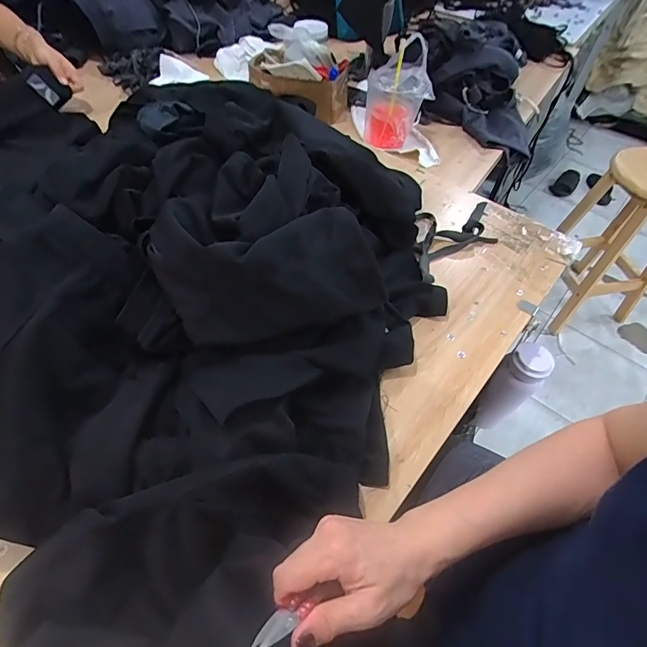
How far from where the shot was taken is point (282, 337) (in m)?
0.455

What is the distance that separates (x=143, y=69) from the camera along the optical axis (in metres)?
0.973

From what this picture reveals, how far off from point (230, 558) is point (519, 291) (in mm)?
547

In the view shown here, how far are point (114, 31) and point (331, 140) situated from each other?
0.904 metres

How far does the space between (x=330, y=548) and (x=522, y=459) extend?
18.7cm

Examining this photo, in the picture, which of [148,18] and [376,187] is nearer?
[376,187]

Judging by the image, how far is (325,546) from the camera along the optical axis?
11.34 inches

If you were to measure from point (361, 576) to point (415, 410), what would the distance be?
26.6cm

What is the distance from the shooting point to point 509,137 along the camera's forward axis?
0.983 m

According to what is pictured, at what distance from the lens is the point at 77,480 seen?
1.276 ft

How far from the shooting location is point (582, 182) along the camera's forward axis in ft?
6.653

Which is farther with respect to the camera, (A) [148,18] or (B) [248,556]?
(A) [148,18]

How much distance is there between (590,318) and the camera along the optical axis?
159.9 cm

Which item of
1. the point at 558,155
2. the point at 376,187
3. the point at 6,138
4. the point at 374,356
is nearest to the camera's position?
the point at 374,356

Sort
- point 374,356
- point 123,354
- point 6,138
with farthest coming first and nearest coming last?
point 6,138 > point 374,356 > point 123,354

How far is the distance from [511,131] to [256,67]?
2.067 ft

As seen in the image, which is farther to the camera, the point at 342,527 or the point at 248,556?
the point at 248,556

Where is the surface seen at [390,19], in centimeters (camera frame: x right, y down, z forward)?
(16.5, -75.4, 101.4)

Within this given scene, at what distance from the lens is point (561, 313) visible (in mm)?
1493

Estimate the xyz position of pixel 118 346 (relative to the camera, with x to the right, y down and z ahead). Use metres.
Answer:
(-0.222, 0.025, 0.442)

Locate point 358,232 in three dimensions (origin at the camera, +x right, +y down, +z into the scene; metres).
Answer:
(0.041, -0.108, 0.485)

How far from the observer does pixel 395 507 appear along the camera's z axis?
0.446 m

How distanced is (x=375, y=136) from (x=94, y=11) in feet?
2.572
